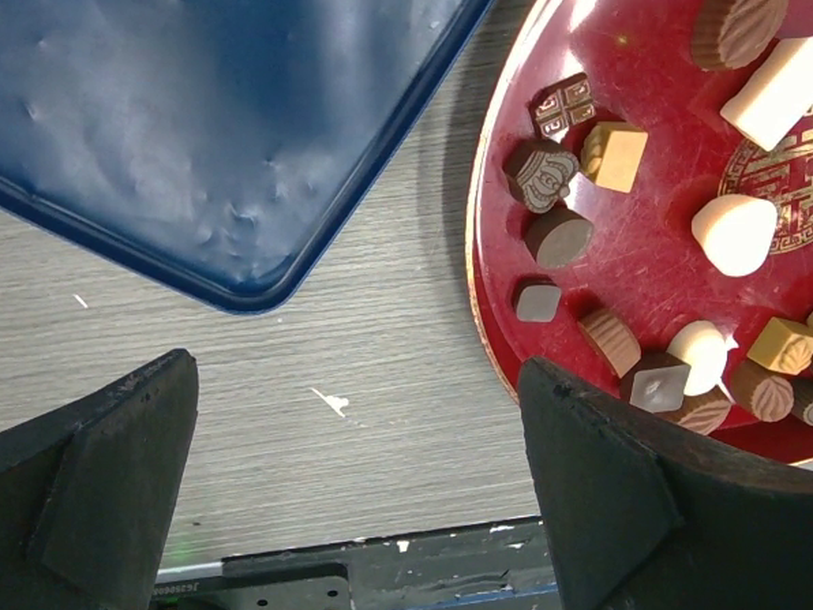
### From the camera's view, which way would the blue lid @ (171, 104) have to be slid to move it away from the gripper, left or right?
left

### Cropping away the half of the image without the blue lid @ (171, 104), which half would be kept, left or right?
left

